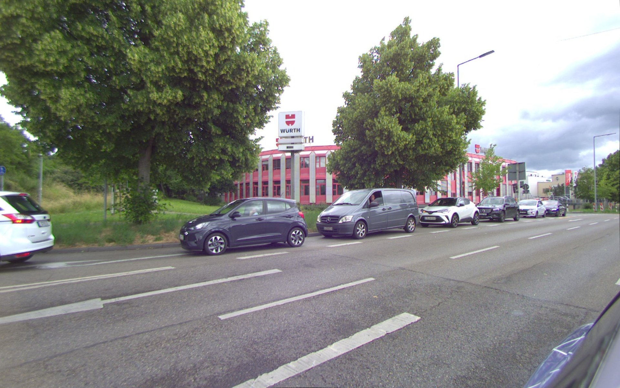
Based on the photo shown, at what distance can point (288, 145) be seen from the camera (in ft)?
88.7

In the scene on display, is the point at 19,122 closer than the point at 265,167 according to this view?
Yes

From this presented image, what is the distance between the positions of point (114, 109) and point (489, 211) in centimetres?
2036

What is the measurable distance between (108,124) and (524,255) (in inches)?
492

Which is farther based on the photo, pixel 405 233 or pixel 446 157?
pixel 446 157

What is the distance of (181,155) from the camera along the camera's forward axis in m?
12.8

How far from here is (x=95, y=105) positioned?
32.5ft

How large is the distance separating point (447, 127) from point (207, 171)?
12.3 m

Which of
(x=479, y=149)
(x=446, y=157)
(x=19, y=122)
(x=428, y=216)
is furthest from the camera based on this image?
(x=479, y=149)

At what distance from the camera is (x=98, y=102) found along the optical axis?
10.0 metres

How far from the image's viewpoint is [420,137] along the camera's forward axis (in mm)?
17238

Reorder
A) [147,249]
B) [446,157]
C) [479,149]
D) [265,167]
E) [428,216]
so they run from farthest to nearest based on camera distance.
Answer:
[479,149] → [265,167] → [446,157] → [428,216] → [147,249]

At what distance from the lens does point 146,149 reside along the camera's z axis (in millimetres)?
12043

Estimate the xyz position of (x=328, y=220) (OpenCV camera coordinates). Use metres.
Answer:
(0.84, 1.09, 11.79)

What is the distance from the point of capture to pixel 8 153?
1074 inches

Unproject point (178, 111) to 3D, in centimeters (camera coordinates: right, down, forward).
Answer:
(-373, -222, 941)

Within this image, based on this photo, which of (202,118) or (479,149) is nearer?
(202,118)

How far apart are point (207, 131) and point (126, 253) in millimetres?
4744

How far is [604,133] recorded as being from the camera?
47590 millimetres

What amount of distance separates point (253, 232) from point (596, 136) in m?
60.8

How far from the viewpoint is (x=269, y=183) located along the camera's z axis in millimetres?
43558

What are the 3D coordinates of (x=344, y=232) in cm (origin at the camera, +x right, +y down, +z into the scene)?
(137, 144, 1128)

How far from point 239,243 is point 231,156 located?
14.6 ft
